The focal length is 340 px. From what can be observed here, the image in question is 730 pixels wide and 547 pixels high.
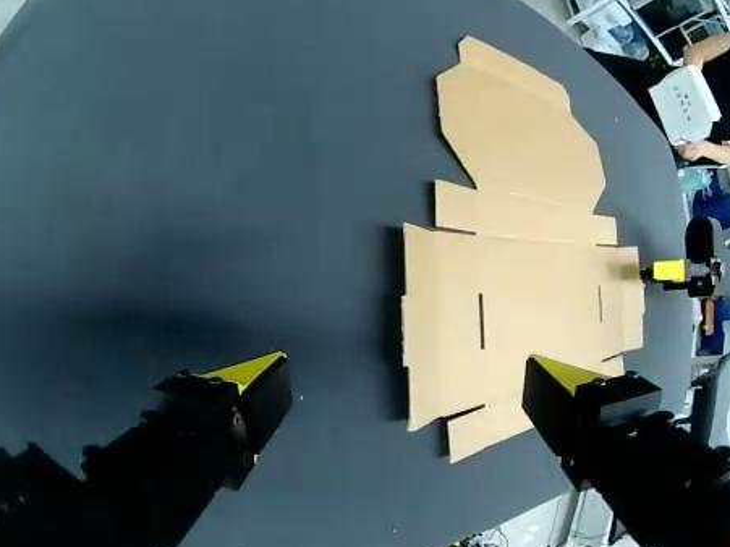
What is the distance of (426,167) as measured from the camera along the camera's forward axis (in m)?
0.249

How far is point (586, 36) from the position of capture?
1.873 metres

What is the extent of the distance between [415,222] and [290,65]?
5.88 inches

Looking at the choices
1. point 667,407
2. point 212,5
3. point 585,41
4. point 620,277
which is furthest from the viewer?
point 585,41

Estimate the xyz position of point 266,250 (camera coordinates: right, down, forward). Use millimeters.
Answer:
(-59, -13, 199)

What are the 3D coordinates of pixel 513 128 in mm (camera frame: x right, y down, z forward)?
(146, -143, 294)

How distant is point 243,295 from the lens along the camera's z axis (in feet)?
0.627

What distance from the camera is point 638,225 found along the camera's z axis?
39.4 centimetres

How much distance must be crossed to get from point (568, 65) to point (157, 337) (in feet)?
1.909

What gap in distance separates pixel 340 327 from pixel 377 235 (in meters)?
0.066

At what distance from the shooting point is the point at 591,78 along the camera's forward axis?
0.400 meters

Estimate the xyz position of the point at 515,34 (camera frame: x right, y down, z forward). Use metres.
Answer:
(0.186, -0.305, 0.328)

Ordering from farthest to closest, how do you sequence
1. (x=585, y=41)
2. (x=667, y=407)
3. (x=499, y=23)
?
1. (x=585, y=41)
2. (x=667, y=407)
3. (x=499, y=23)

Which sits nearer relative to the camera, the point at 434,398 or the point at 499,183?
the point at 434,398

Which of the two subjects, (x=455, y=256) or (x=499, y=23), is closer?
(x=455, y=256)

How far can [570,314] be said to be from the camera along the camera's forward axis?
299 mm

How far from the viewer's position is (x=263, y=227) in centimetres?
19.9

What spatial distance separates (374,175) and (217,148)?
0.356 feet

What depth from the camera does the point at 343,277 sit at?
0.216 meters

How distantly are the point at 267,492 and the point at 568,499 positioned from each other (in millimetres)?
1947

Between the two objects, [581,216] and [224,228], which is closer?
[224,228]

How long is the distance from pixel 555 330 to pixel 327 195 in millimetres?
242

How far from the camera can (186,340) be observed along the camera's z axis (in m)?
0.175
